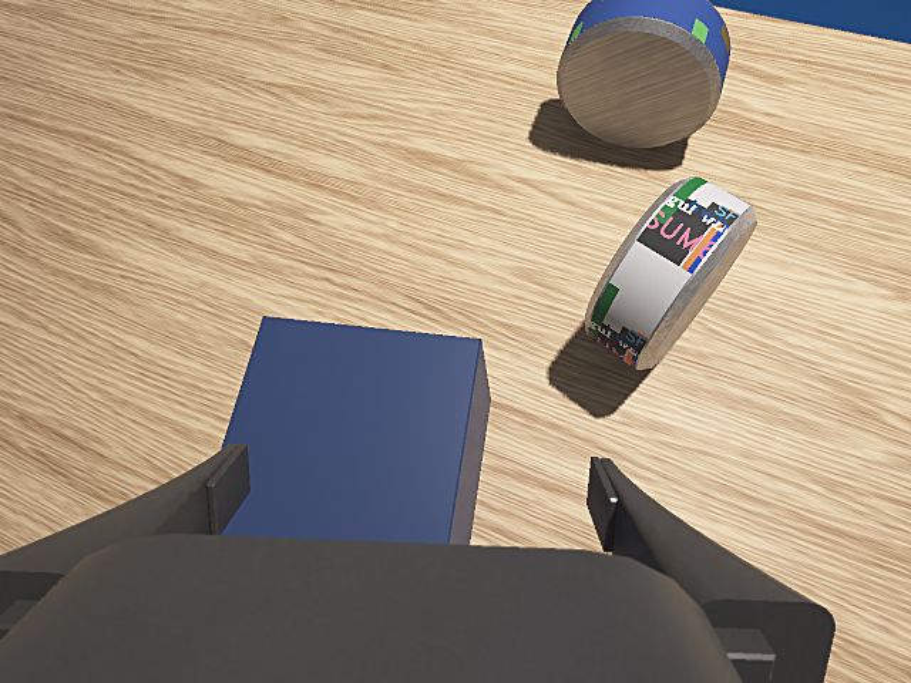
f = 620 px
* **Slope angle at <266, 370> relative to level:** 0°
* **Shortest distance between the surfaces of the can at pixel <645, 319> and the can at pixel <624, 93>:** 58 mm
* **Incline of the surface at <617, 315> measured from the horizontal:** 66°
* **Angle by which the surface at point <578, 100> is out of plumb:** 0°
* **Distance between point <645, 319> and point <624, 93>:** 145 mm
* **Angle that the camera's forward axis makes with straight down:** 25°
